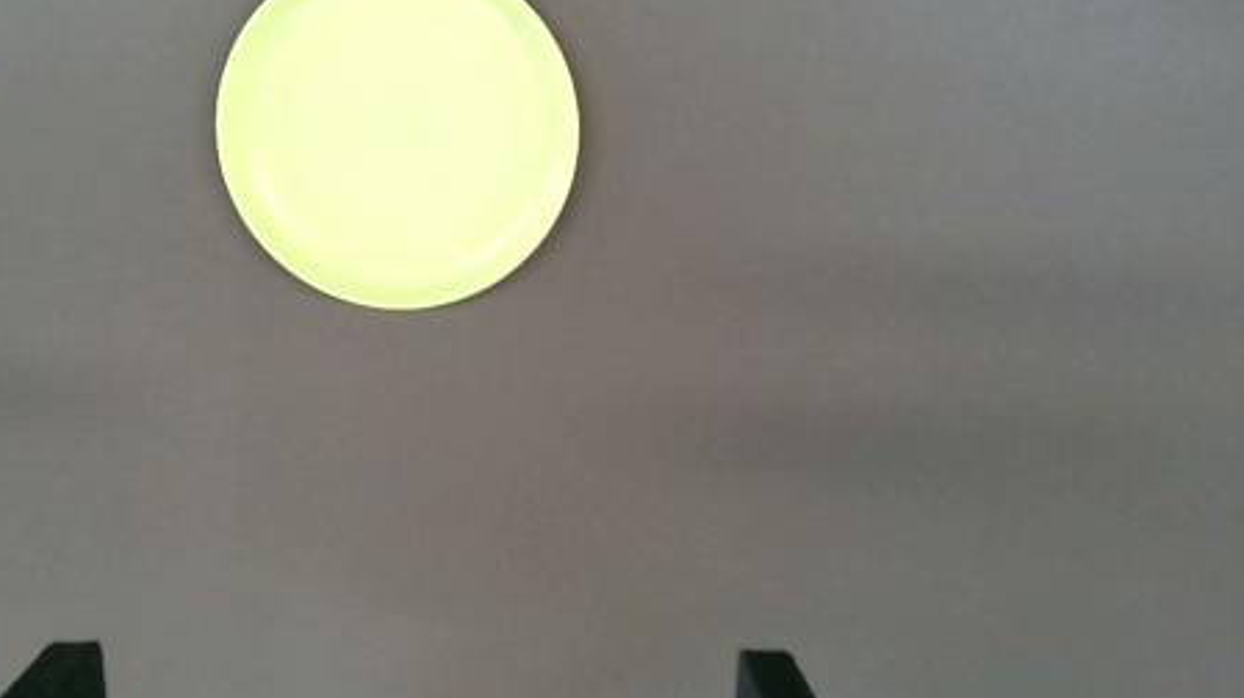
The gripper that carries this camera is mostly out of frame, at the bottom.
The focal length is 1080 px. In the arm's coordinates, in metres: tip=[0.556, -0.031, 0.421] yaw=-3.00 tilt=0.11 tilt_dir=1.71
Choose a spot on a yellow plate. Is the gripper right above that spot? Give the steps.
Yellow plate: pixel (400, 126)
Where the gripper would land: (474, 220)
Offset right in the image ≈ -0.038 m
Offset up in the image ≈ 0.051 m
Image right, in the arm's axes = (cos(yaw), sin(yaw)) = (cos(-3.00), sin(-3.00)) = (-0.990, -0.141)
Image up, in the arm's axes = (-sin(yaw), cos(yaw)) = (0.141, -0.990)
Move = offset right × image right + offset up × image up = -0.038 × (-0.990, -0.141) + 0.051 × (0.141, -0.990) = (0.045, -0.045) m
New position = tip + move = (0.556, -0.031) + (0.045, -0.045) = (0.601, -0.076) m
Length of the move = √(0.045² + (-0.045)²) = 0.064 m
Lined up (within 0.02 m)? 0.064 ≥ 0.02, so no
